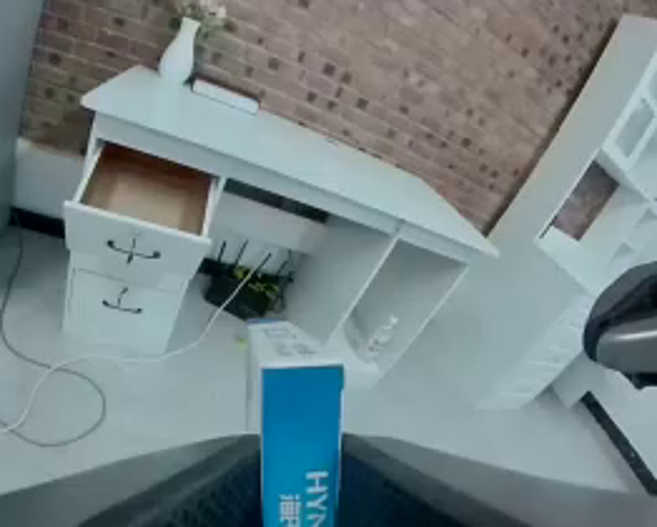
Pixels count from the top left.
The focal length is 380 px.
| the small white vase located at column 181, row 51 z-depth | 116.9 centimeters |
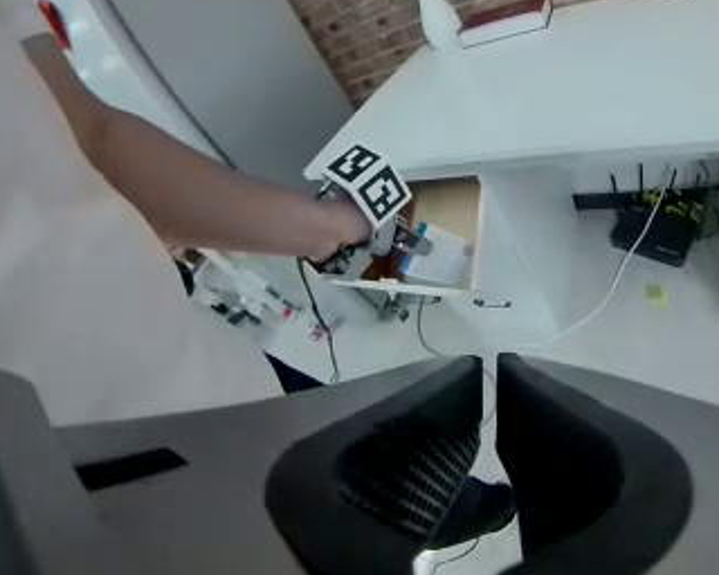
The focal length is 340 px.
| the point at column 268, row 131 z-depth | 105.5 centimeters |
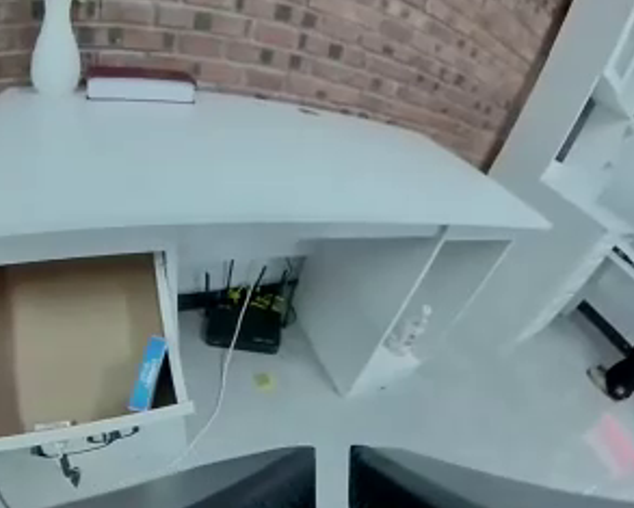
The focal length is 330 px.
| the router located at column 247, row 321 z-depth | 125.8 centimeters |
